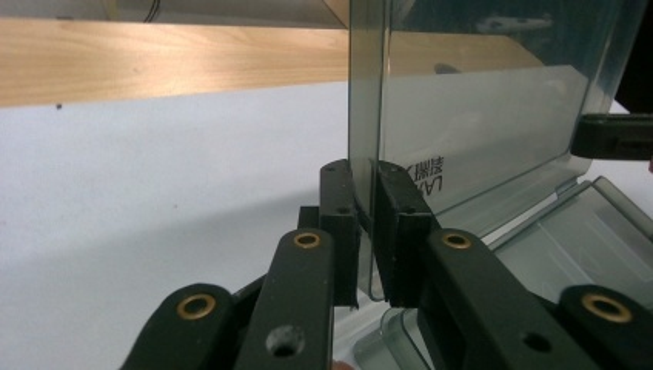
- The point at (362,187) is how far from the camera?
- Around 106 millimetres.
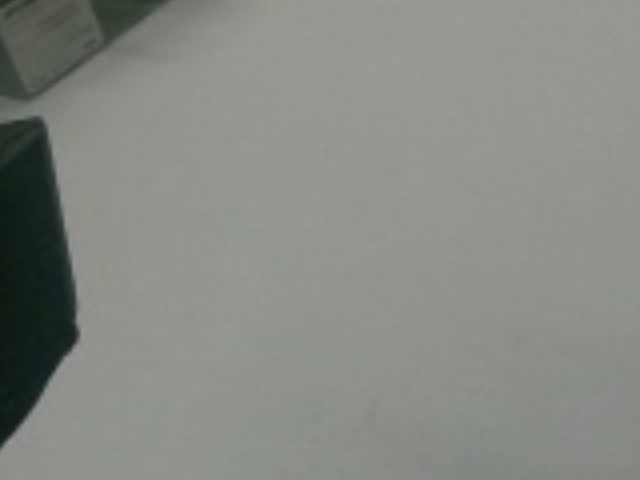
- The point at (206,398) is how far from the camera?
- Around 182 millimetres.
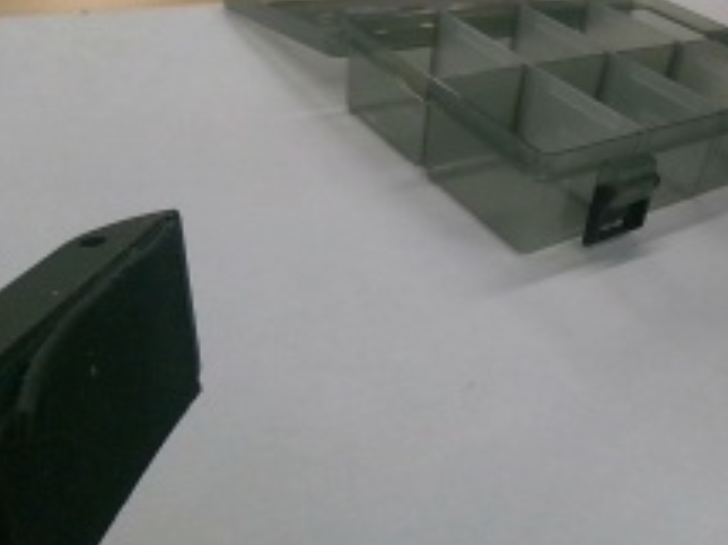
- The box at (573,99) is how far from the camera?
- Around 269 millimetres.
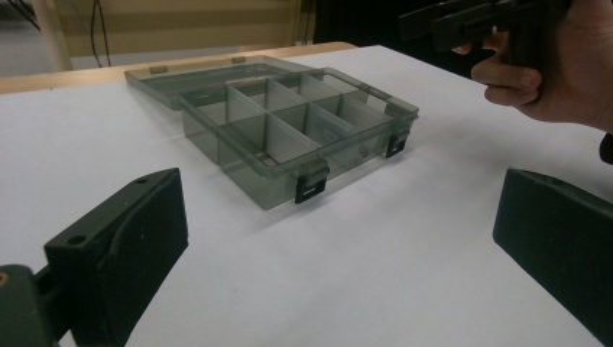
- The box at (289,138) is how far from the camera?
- Around 254 millimetres.
